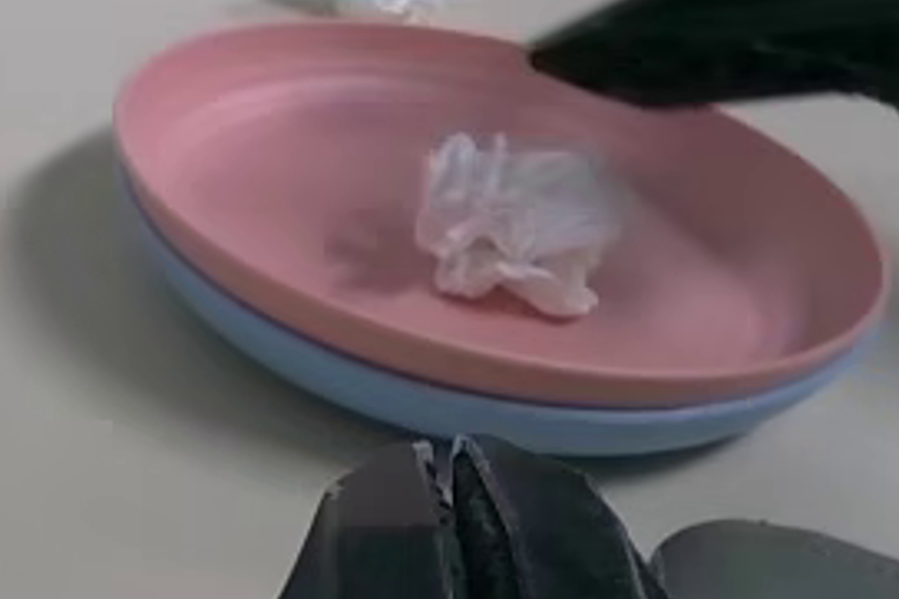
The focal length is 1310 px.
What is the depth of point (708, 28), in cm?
28.6
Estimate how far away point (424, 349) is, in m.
0.250
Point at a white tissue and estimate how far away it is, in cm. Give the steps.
Pixel: (510, 220)
Edge pixels: (425, 205), (613, 244)
Span in pixels = √((613 − 425)² + (244 − 205)²) = 192 px
Real span ≈ 4.7 cm
Distance = focal length × real span ÷ span in pixels = 1310 × 4.7 ÷ 192 = 32.1 cm
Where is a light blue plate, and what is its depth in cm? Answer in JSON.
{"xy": [424, 408], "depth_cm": 25.9}
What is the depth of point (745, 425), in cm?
27.6
